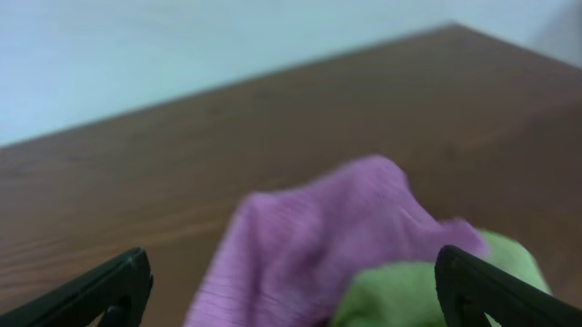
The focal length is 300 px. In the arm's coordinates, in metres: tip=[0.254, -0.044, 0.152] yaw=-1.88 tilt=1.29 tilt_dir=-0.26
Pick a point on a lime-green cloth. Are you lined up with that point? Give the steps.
Lime-green cloth: at (388, 300)
Spot straight below the gripper: below the image
Error right in the image ≈ 0.045 m
Error up in the image ≈ 0.036 m
Image right, in the arm's axes = (cos(yaw), sin(yaw)) = (cos(-1.88), sin(-1.88)) = (-0.304, -0.953)
Image up, in the arm's axes = (-sin(yaw), cos(yaw)) = (0.953, -0.304)
Move = error right × image right + error up × image up = 0.045 × (-0.304, -0.953) + 0.036 × (0.953, -0.304) = (0.021, -0.054) m
Target = tip + move = (0.254, -0.044) + (0.021, -0.054) = (0.275, -0.098) m
Distance to move = √(0.021² + (-0.054)²) = 0.058 m
Lined up (within 0.02 m)? 0.058 ≥ 0.02, so no
